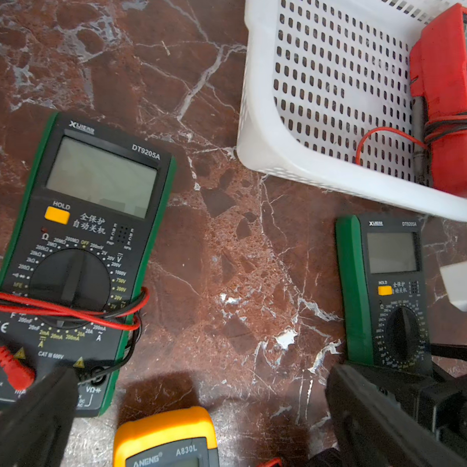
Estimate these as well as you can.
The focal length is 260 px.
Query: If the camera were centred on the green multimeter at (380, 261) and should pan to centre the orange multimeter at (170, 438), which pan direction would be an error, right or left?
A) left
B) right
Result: B)
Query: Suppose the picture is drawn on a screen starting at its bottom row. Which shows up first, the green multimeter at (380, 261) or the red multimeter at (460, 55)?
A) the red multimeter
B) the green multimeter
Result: B)
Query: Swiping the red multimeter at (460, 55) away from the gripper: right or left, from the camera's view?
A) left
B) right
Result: B)
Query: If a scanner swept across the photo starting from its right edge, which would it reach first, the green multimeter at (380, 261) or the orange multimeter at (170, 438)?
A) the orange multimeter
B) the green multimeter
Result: B)
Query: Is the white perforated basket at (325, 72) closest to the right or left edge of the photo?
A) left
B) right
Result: B)
